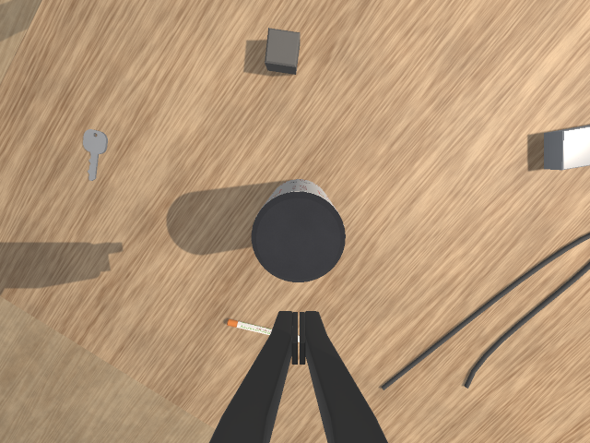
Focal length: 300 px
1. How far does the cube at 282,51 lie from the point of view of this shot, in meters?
0.266
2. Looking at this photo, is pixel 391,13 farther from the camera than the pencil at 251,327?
No
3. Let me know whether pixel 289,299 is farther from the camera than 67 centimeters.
No
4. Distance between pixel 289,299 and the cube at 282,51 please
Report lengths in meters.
0.255
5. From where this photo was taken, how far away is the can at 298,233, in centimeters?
20.4
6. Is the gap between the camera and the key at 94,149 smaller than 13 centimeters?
No
